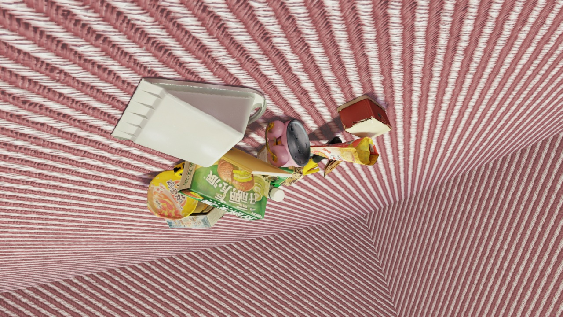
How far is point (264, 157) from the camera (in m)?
1.085
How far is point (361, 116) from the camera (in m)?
0.997
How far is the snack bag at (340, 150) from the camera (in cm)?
111.0
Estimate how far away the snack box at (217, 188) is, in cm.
103.2
